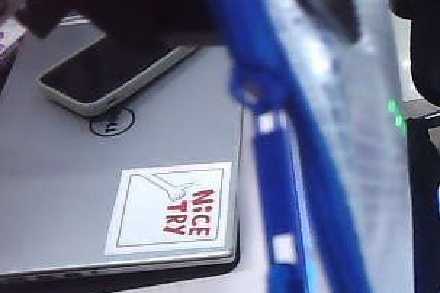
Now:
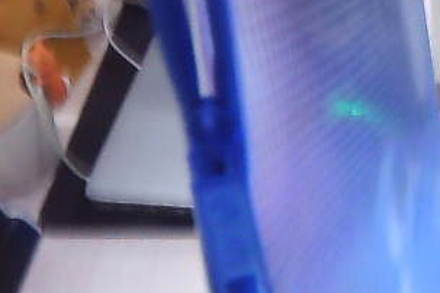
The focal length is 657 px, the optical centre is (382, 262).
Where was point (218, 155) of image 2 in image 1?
moved
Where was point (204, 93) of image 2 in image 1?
moved
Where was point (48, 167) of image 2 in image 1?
out of view
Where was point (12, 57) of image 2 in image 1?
out of view
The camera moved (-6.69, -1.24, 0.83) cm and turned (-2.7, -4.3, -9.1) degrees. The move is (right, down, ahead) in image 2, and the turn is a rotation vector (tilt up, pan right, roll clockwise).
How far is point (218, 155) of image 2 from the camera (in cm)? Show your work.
Same point in image 1: it moved, so can't triangulate
Depth by eye ≈ 8.7 cm
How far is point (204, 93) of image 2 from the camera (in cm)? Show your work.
Same point in image 1: it moved, so can't triangulate
Depth by eye ≈ 8.6 cm
